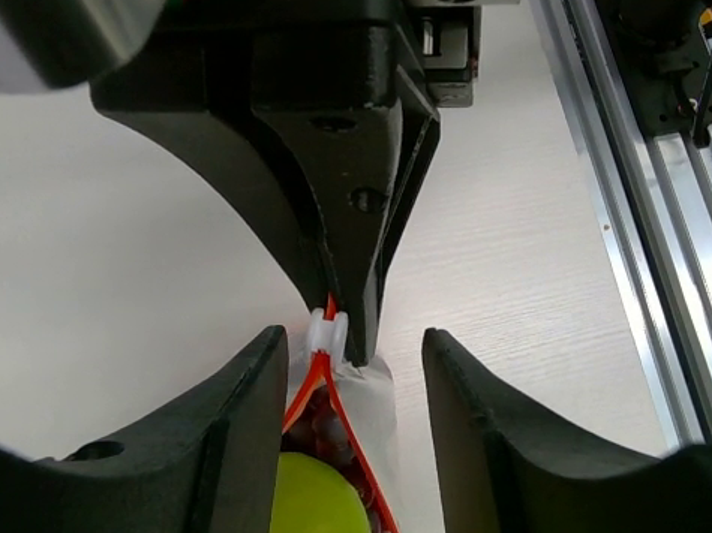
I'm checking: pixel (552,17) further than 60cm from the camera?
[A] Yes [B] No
[B]
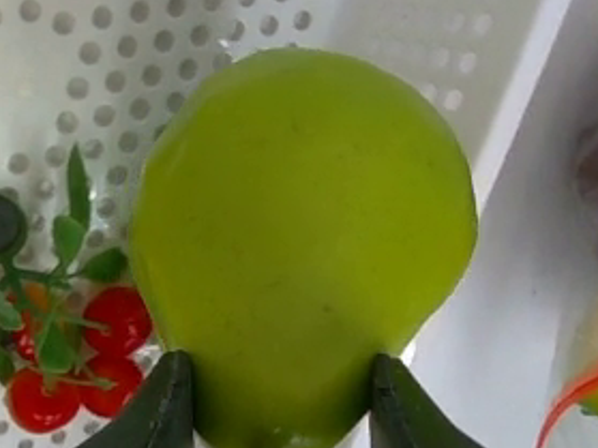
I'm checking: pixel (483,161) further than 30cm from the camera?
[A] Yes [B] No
[B]
